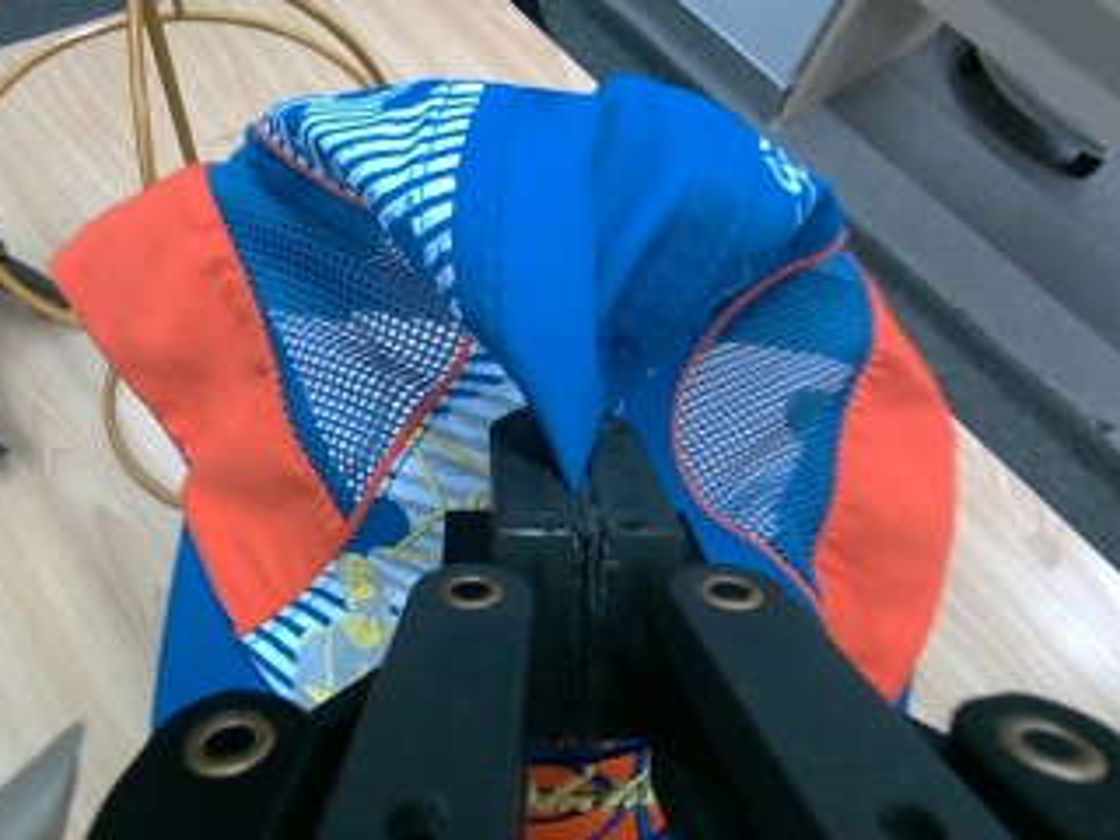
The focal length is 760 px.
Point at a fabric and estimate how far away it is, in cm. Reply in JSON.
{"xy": [460, 253], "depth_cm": 9.9}
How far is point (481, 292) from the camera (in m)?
0.098
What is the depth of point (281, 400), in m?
0.136
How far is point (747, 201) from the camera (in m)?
0.113
